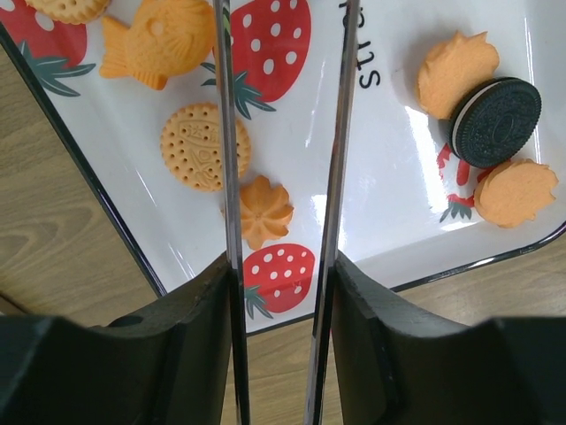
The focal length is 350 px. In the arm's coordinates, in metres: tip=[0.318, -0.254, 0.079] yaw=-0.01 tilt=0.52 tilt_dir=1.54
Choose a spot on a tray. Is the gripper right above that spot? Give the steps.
Tray: pixel (411, 227)
Where the gripper would land: (282, 211)
Offset right in the image ≈ 0.081 m
Offset up in the image ≈ -0.016 m
Image right, in the arm's axes = (cos(yaw), sin(yaw)) = (cos(-0.01), sin(-0.01)) = (1.000, -0.010)
Image up, in the arm's axes = (-sin(yaw), cos(yaw)) = (0.010, 1.000)
Move = offset right × image right + offset up × image up = 0.081 × (1.000, -0.010) + (-0.016) × (0.010, 1.000) = (0.081, -0.017) m
Target = tip + move = (0.318, -0.254) + (0.081, -0.017) = (0.399, -0.271) m
Length of the move = √(0.081² + (-0.017)²) = 0.083 m
Lined up (within 0.02 m)? 0.083 ≥ 0.02, so no
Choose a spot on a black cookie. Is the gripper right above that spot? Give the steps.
Black cookie: pixel (493, 119)
Where the gripper would land: (282, 211)
Offset right in the image ≈ 0.105 m
Offset up in the image ≈ 0.052 m
Image right, in the arm's axes = (cos(yaw), sin(yaw)) = (cos(-0.01), sin(-0.01)) = (1.000, -0.010)
Image up, in the arm's axes = (-sin(yaw), cos(yaw)) = (0.010, 1.000)
Move = offset right × image right + offset up × image up = 0.105 × (1.000, -0.010) + 0.052 × (0.010, 1.000) = (0.106, 0.051) m
Target = tip + move = (0.318, -0.254) + (0.106, 0.051) = (0.424, -0.203) m
Length of the move = √(0.106² + 0.051²) = 0.118 m
Lined up (within 0.02 m)? 0.118 ≥ 0.02, so no
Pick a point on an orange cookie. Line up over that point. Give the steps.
Orange cookie: pixel (458, 64)
Where the gripper would land: (282, 211)
Offset right in the image ≈ 0.084 m
Offset up in the image ≈ 0.078 m
Image right, in the arm's axes = (cos(yaw), sin(yaw)) = (cos(-0.01), sin(-0.01)) = (1.000, -0.010)
Image up, in the arm's axes = (-sin(yaw), cos(yaw)) = (0.010, 1.000)
Move = offset right × image right + offset up × image up = 0.084 × (1.000, -0.010) + 0.078 × (0.010, 1.000) = (0.085, 0.077) m
Target = tip + move = (0.318, -0.254) + (0.085, 0.077) = (0.403, -0.177) m
Length of the move = √(0.085² + 0.077²) = 0.115 m
Lined up already (within 0.02 m)? 0.115 ≥ 0.02, so no
